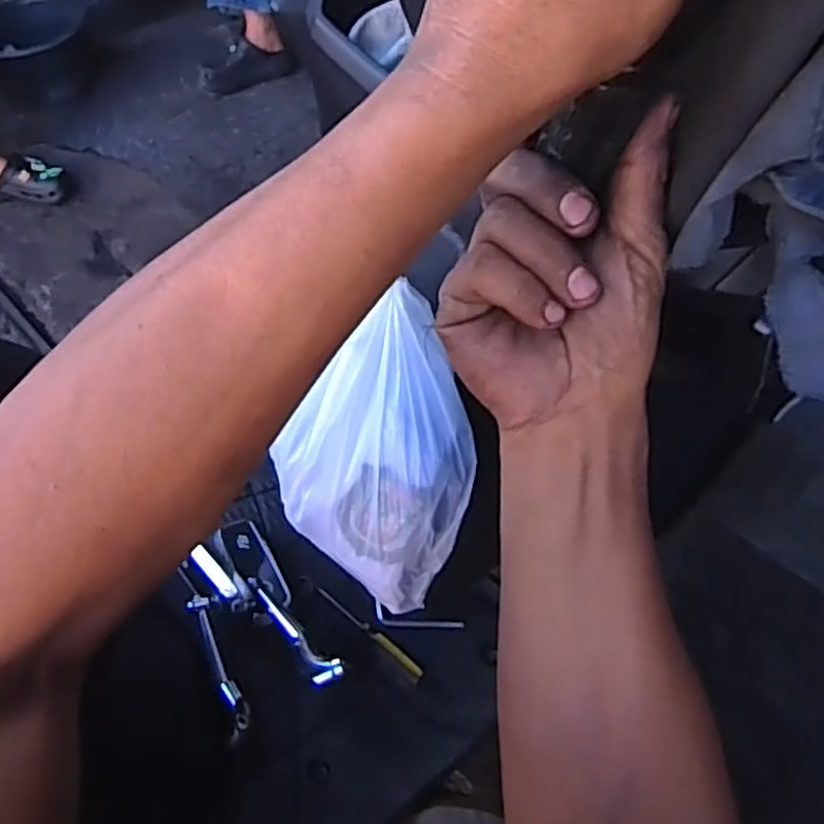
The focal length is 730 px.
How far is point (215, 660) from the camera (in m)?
0.596
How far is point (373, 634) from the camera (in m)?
0.634
